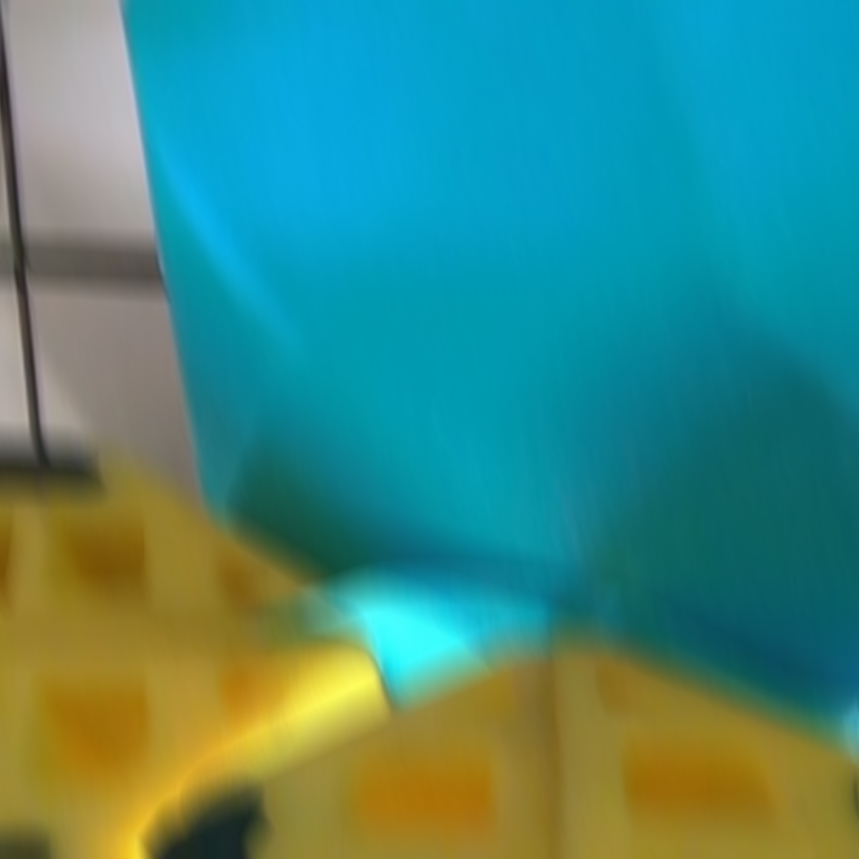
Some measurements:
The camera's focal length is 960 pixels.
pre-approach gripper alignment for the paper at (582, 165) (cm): right by 0 and up by 5
